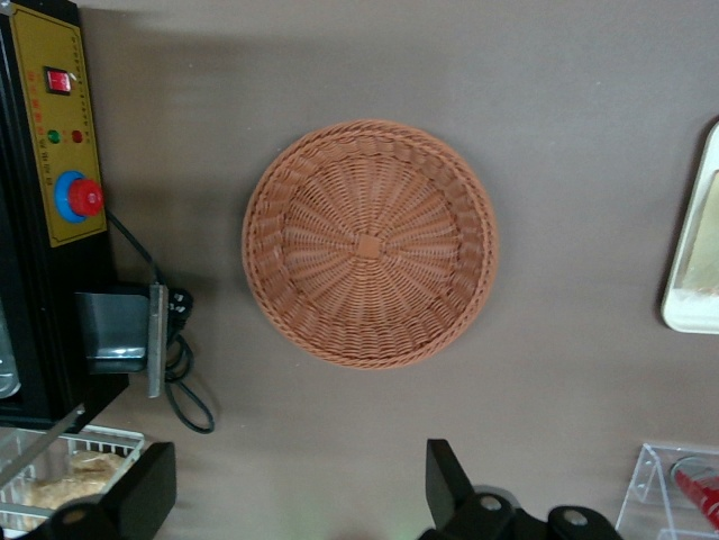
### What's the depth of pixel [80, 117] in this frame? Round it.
0.50 m

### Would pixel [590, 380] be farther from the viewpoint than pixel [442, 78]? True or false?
True

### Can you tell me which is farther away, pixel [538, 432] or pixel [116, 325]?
Pixel [538, 432]

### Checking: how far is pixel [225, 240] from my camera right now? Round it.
0.56 m

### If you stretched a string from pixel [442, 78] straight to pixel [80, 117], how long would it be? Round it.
0.42 m

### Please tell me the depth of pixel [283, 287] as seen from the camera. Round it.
0.55 m

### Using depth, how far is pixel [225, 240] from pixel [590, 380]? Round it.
0.52 m

